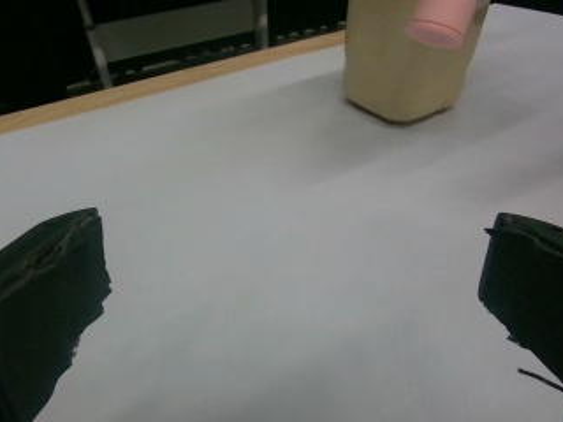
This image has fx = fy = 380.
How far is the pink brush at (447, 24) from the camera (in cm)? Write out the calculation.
True size ≈ 2.9 cm
Edge pixels: (409, 24), (468, 24)
Apparent size = 468 - 409 = 59 px
Distance from the camera = focal length × true size / apparent size = 380 × 2.9 / 59 = 18.7 cm
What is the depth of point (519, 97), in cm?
34.8
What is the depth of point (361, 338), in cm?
17.4
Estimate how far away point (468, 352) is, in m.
0.17
